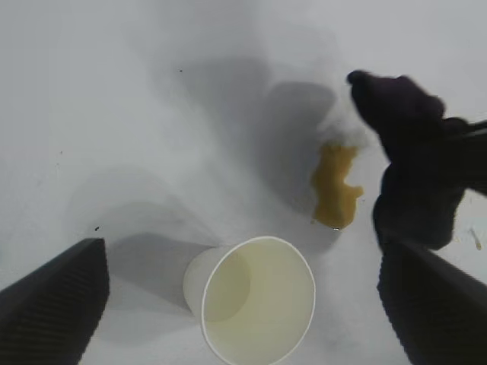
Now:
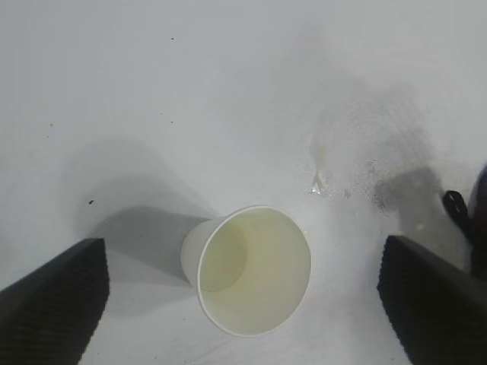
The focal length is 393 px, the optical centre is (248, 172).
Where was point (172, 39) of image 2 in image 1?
[182, 70]
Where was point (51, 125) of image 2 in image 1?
[61, 151]
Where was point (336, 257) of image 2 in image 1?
[339, 288]
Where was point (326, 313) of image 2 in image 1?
[328, 347]
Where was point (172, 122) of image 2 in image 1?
[179, 150]
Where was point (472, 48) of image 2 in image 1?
[473, 84]
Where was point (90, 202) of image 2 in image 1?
[96, 229]
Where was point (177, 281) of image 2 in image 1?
[179, 310]
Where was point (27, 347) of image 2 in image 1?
on the gripper
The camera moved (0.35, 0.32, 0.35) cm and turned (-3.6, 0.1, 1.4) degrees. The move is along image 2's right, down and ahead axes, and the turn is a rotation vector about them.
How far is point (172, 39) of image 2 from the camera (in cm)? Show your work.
In image 1: (182, 70)
Lens distortion: small
Without the rotation = (182, 70) rotated by (3.6, -0.1, -1.4) degrees = (177, 45)
Shift in y = 45 - 39 = 6 px, too small to triangulate
Depth by eye ≈ 30.7 cm
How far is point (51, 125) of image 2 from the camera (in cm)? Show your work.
In image 1: (61, 151)
Lens distortion: small
Without the rotation = (61, 151) rotated by (3.6, -0.1, -1.4) degrees = (58, 131)
Shift in x = 58 - 51 = 7 px, too small to triangulate
Depth by eye ≈ 26.7 cm
